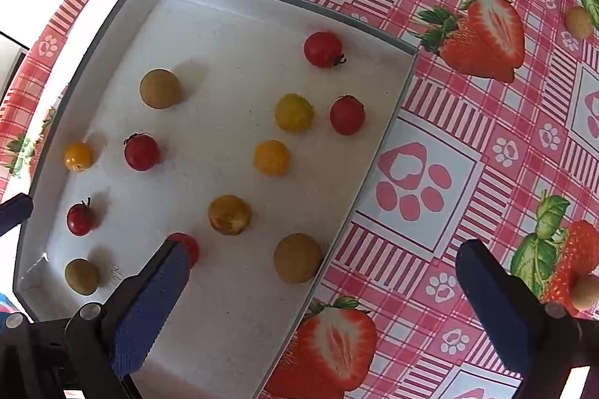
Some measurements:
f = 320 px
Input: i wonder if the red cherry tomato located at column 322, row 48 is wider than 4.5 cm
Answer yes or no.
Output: no
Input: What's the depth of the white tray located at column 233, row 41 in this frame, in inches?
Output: 7.9 in
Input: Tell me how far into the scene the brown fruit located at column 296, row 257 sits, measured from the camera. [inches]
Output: 6.1 in
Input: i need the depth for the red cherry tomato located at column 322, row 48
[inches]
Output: 7.1 in
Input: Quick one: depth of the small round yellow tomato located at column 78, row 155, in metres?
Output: 0.179 m
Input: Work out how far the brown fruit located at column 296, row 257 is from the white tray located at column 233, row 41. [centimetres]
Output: 14.4 cm
